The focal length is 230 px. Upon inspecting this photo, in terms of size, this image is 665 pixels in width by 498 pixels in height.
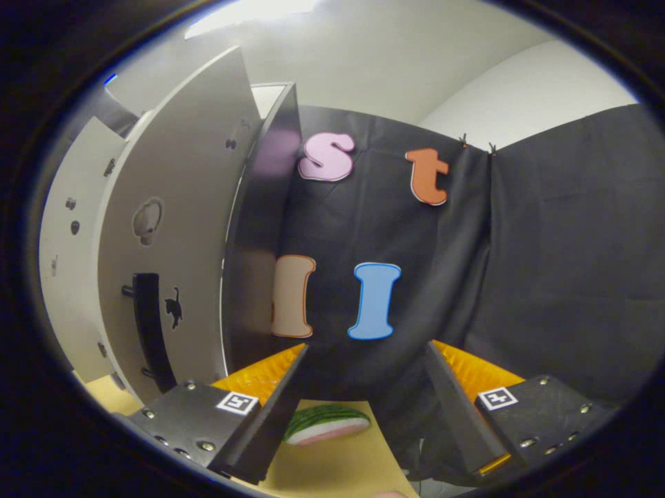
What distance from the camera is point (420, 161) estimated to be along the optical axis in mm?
770

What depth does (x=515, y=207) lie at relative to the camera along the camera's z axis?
645 millimetres

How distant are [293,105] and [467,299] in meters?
0.971

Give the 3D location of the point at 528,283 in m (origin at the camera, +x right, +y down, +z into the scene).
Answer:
(0.667, 0.136, 0.536)

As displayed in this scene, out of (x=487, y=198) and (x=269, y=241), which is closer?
(x=269, y=241)

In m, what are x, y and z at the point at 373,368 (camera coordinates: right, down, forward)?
(0.144, 0.527, 0.736)

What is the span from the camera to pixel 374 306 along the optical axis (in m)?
0.744

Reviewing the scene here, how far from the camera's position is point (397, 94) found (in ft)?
4.944

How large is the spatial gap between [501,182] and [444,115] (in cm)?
117.1

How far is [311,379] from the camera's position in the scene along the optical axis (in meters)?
0.714

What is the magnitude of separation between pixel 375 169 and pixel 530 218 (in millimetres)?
628

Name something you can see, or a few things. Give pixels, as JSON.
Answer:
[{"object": "toy watermelon slice", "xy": [326, 423]}]

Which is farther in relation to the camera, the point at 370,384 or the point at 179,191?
the point at 370,384

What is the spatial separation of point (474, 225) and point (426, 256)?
0.266 metres

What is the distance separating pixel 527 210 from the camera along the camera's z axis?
0.584 meters

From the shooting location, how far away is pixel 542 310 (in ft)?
1.478

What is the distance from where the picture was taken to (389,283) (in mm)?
749

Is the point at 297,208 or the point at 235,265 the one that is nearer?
the point at 235,265
